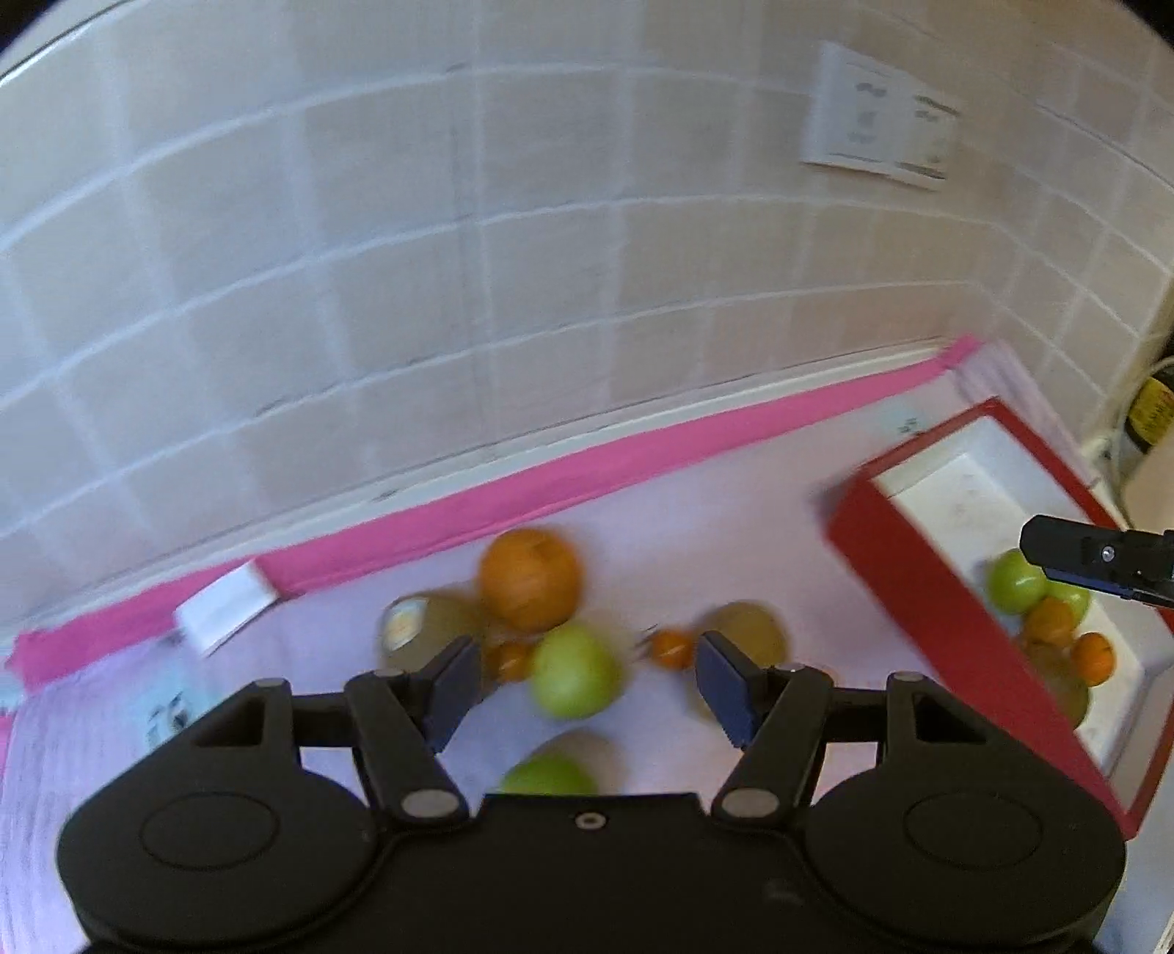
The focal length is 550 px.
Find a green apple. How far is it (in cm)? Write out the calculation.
Position in the image: (574, 672)
Edge pixels: (547, 634), (599, 712)
Size in pixels = sqrt((599 - 547)^2 + (712 - 634)^2) = 94 px
Real size ≈ 4.5 cm
Depth = focal length * real size / size in pixels = 550 * 4.5 / 94 = 26.3 cm
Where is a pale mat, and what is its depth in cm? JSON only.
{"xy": [661, 500], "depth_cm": 35.8}
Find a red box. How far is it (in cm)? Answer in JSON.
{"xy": [947, 632], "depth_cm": 27.2}
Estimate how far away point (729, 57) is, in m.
0.21
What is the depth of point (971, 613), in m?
0.25
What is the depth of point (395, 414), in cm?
29.2
